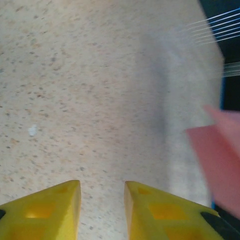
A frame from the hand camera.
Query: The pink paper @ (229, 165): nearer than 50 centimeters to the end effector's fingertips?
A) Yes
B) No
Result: A)
